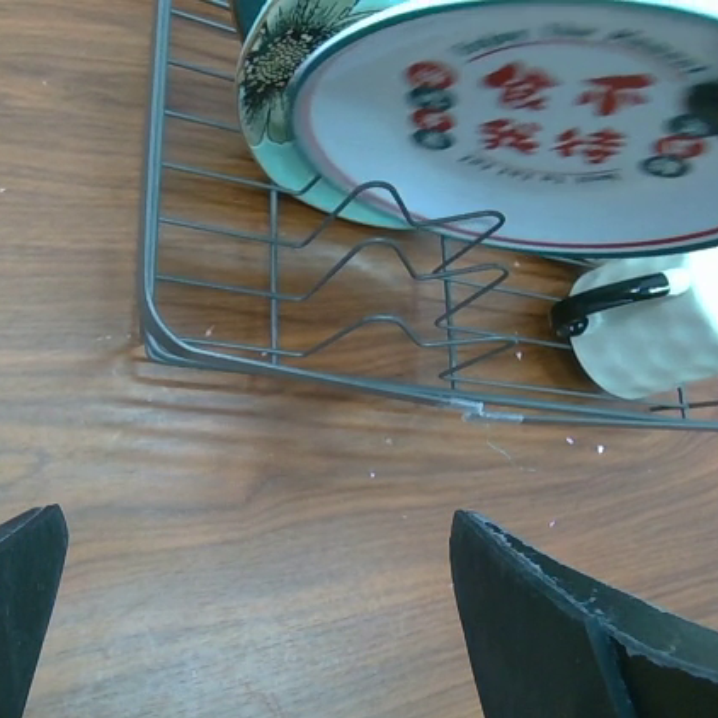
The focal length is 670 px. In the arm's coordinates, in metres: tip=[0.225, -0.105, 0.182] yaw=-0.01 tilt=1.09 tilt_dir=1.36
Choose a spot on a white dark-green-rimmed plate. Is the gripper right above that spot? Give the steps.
White dark-green-rimmed plate: pixel (536, 111)
Where the gripper would land: (126, 540)
Offset right in the picture ≈ 0.117 m
Offset up in the picture ≈ 0.156 m
Picture right, in the arm's axes = (cos(yaw), sin(yaw)) = (cos(-0.01), sin(-0.01)) = (1.000, -0.010)
Picture up, in the arm's axes = (-sin(yaw), cos(yaw)) = (0.010, 1.000)
Move = offset right × picture right + offset up × picture up = 0.117 × (1.000, -0.010) + 0.156 × (0.010, 1.000) = (0.119, 0.155) m
New position = tip + move = (0.225, -0.105) + (0.119, 0.155) = (0.344, 0.050) m
Distance to move = √(0.119² + 0.155²) = 0.195 m
Lined up (within 0.02 m)? 0.195 ≥ 0.02, so no
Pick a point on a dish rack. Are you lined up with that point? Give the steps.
Dish rack: pixel (259, 284)
Where the gripper would land: (126, 540)
Offset right in the picture ≈ 0.061 m
Offset up in the picture ≈ 0.135 m
Picture right, in the arm's axes = (cos(yaw), sin(yaw)) = (cos(-0.01), sin(-0.01)) = (1.000, -0.010)
Picture up, in the arm's axes = (-sin(yaw), cos(yaw)) = (0.010, 1.000)
Move = offset right × picture right + offset up × picture up = 0.061 × (1.000, -0.010) + 0.135 × (0.010, 1.000) = (0.062, 0.134) m
New position = tip + move = (0.225, -0.105) + (0.062, 0.134) = (0.287, 0.029) m
Distance to move = √(0.062² + 0.134²) = 0.148 m
Lined up (within 0.02 m)? 0.148 ≥ 0.02, so no
